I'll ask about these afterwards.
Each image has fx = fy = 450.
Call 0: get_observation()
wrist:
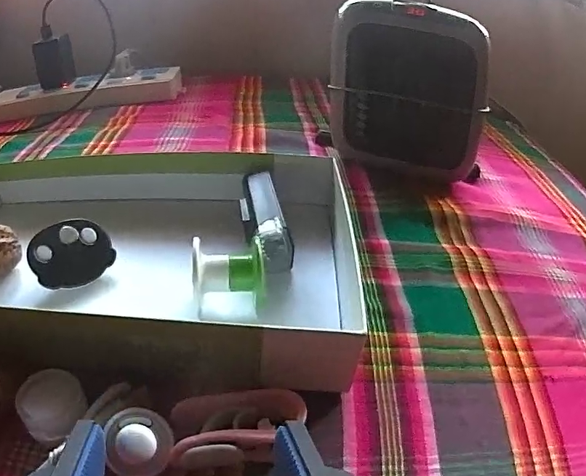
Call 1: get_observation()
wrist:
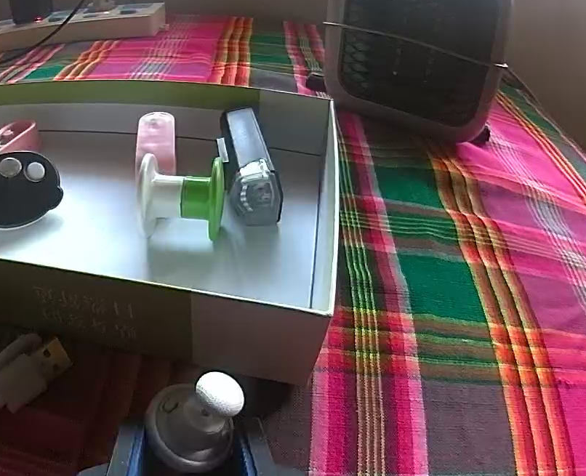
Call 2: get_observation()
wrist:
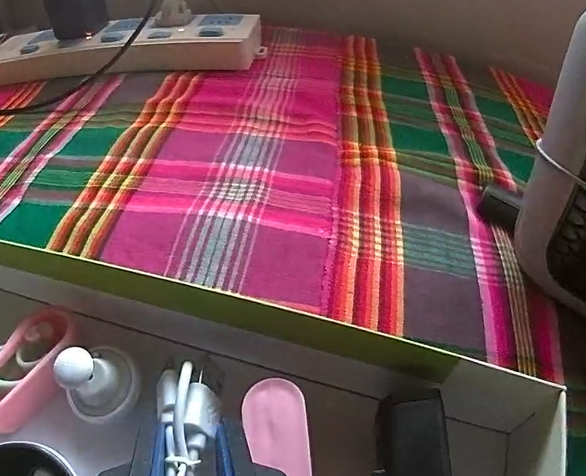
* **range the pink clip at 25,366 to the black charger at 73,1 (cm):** 31
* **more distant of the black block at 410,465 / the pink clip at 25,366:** pink clip
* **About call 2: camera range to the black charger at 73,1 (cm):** 30
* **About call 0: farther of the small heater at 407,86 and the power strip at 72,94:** power strip
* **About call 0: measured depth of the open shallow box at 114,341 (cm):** 16
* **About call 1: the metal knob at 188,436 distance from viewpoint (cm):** 10
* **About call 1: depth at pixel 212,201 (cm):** 16
